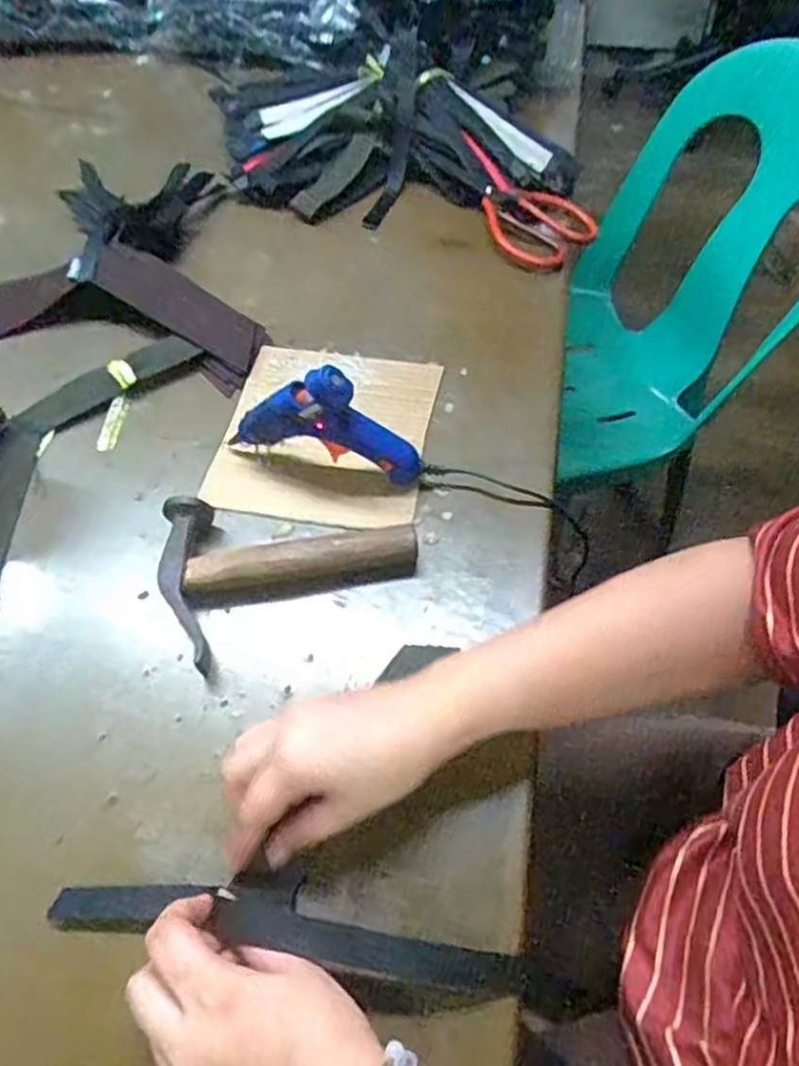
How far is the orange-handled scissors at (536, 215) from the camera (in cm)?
68.4
